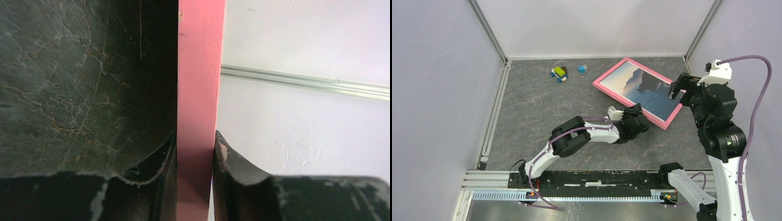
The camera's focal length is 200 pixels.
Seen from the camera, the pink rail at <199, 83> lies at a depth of 9.7 cm.
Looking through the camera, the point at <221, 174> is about 7.7 cm away.
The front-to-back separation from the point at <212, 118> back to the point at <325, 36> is 40.3 cm.
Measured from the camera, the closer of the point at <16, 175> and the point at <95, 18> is the point at <16, 175>.
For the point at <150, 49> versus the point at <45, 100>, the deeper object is the point at <150, 49>.
